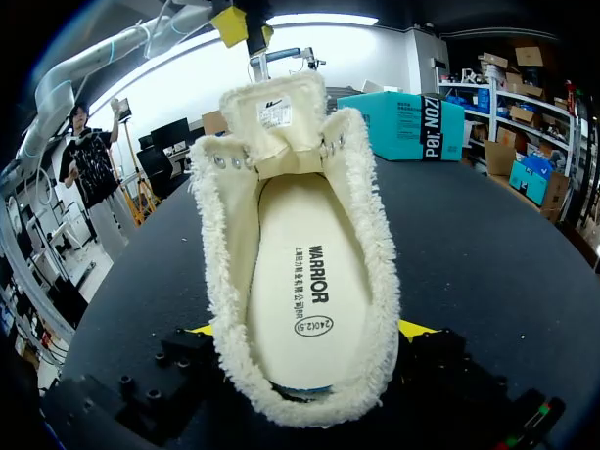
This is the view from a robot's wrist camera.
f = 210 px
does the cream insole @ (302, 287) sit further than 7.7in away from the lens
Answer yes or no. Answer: No.
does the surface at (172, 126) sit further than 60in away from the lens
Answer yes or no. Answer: Yes.
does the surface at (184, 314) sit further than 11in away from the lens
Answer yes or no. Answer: No.
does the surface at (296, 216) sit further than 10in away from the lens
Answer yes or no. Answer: No.
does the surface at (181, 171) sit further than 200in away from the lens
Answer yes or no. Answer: No.
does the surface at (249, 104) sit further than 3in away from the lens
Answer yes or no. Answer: Yes.
